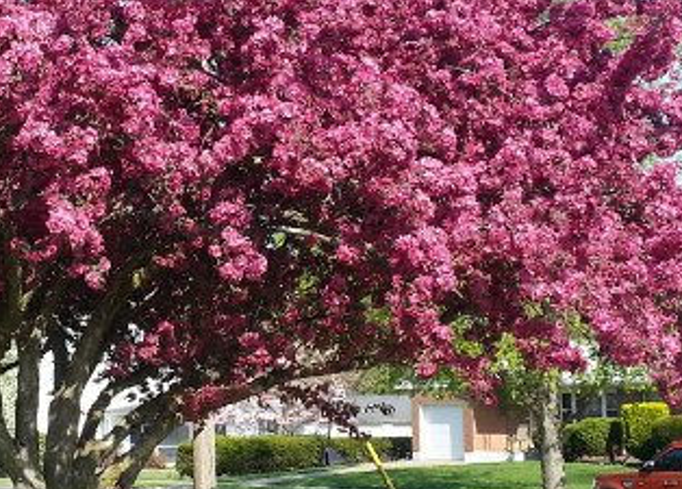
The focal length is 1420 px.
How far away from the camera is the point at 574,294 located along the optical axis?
9.15 meters

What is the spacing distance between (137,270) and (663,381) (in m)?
4.06

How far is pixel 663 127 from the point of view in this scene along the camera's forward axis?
11331mm

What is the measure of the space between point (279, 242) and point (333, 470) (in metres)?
43.4

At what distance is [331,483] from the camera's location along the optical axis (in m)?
44.2

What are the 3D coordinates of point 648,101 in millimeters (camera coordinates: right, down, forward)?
(2251, -1063, 10740)

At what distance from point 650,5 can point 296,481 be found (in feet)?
124

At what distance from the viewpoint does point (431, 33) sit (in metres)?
9.49

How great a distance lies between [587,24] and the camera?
33.0 ft

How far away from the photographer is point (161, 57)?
8614 mm

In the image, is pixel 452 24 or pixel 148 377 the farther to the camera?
pixel 148 377

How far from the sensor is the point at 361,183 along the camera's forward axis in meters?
8.65

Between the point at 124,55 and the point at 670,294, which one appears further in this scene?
the point at 670,294

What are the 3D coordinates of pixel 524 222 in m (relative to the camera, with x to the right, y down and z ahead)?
(1.13, -0.14, 8.99)

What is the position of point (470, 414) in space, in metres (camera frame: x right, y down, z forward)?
(5.86, 7.76, 66.52)

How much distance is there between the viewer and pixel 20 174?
8.51 m

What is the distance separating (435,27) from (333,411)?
4122 mm

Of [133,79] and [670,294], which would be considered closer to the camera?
[133,79]

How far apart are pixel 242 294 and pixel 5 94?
289 cm

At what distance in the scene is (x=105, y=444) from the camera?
10687mm

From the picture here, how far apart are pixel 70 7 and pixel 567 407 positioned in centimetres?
6215
